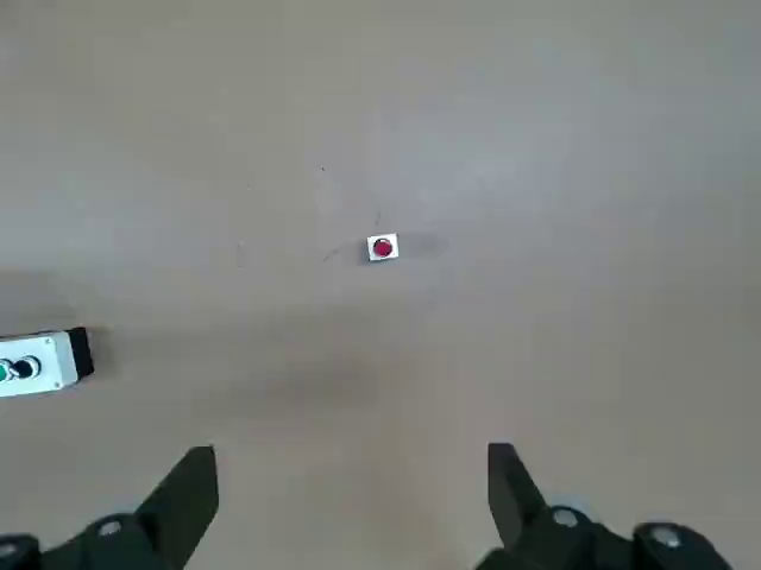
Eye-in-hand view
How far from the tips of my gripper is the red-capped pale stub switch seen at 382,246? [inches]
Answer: about 17 inches
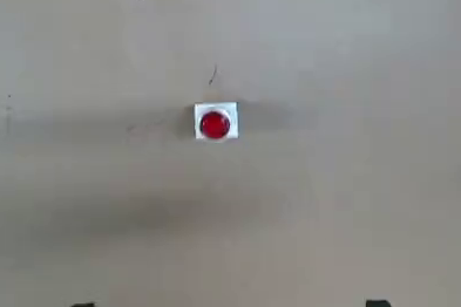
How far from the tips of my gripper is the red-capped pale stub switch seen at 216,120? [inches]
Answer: about 9 inches
